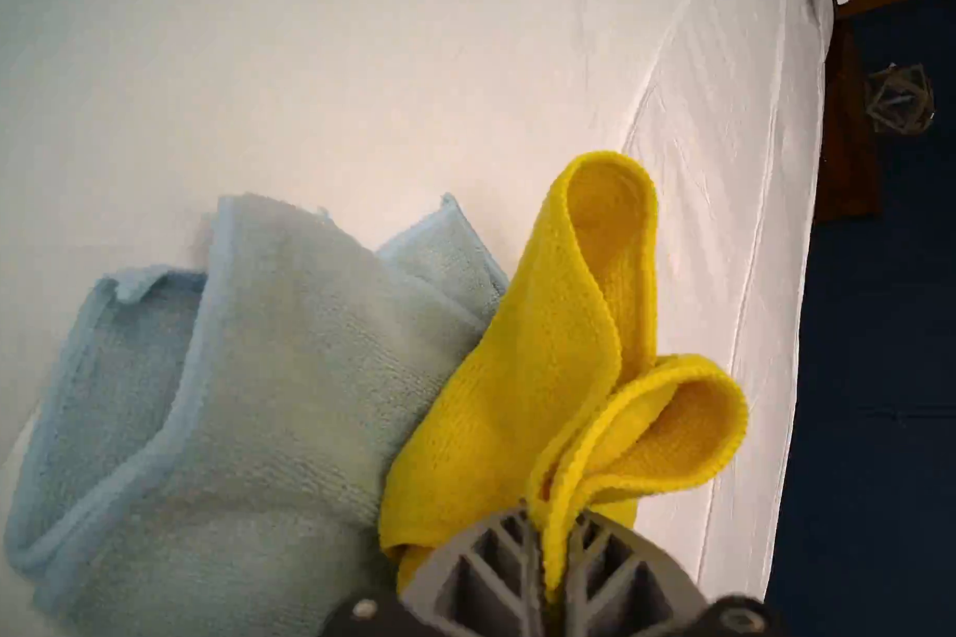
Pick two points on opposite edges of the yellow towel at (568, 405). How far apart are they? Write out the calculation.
Actual size ≈ 7.3 cm
Opposite edges: (473, 350), (704, 483)
Size in pixels = √((704 − 473)² + (483 − 350)²) = 267 px
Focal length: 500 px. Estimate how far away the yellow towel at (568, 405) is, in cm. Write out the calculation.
Depth = focal length × actual size / size in pixels = 500 × 7.3 / 267 = 13.7 cm
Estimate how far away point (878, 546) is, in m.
1.124
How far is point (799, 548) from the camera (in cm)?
124.1
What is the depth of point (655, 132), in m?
0.358
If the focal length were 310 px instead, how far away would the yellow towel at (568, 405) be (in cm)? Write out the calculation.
Depth = focal length × actual size / size in pixels = 310 × 7.3 / 267 = 8.5 cm
